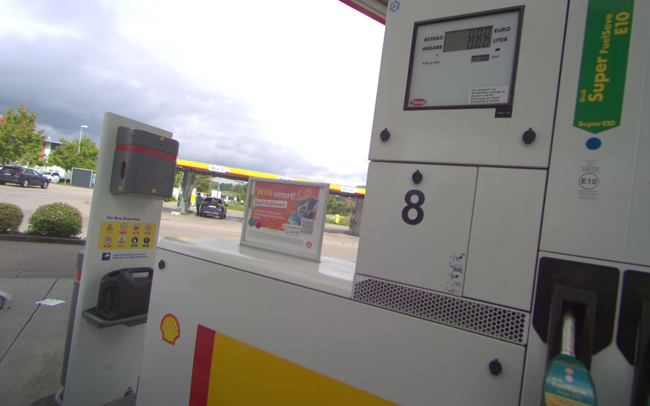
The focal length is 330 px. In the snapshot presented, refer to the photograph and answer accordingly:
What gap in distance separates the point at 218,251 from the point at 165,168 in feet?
30.5

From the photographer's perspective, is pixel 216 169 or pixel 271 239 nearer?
pixel 271 239

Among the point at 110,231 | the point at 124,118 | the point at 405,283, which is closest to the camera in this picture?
the point at 124,118

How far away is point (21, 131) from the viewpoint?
106 ft

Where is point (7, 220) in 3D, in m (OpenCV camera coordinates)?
(-7.28, 0.18, 7.62)

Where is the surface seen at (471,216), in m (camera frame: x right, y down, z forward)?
(11.92, 0.35, 27.39)

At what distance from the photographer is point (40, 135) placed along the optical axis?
34203mm

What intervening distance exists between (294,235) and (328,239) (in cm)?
250

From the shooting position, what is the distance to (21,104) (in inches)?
1302

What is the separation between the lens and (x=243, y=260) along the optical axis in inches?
352

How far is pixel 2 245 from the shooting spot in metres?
6.85

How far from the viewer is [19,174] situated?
91.1 feet

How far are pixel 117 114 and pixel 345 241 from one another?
67.5 ft

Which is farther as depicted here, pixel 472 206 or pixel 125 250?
pixel 472 206

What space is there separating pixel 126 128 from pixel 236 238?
13677 millimetres

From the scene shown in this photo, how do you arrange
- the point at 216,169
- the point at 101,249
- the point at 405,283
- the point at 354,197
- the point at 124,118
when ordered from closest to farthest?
the point at 124,118, the point at 101,249, the point at 405,283, the point at 216,169, the point at 354,197

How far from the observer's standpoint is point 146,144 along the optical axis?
68.3 inches

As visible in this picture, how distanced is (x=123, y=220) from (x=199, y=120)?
1619cm

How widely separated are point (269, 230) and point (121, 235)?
10981 millimetres

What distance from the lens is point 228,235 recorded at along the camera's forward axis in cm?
1578

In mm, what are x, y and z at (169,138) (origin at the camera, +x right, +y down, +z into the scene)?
(-1048, -468, 2222)

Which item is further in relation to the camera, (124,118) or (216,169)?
(216,169)

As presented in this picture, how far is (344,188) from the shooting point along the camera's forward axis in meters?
25.7
